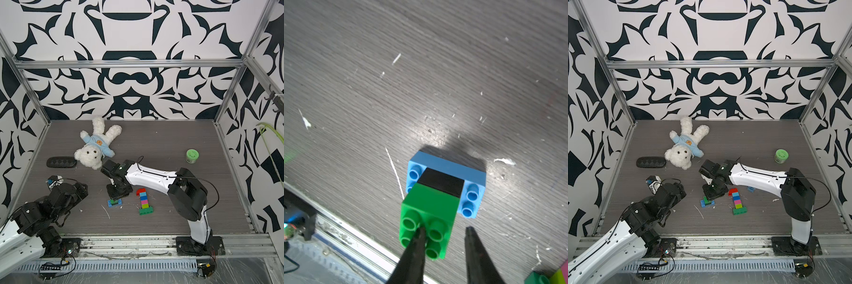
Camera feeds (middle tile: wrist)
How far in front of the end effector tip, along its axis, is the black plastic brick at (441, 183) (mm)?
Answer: 25 mm
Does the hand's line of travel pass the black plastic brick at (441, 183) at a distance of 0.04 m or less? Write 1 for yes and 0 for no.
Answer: 1
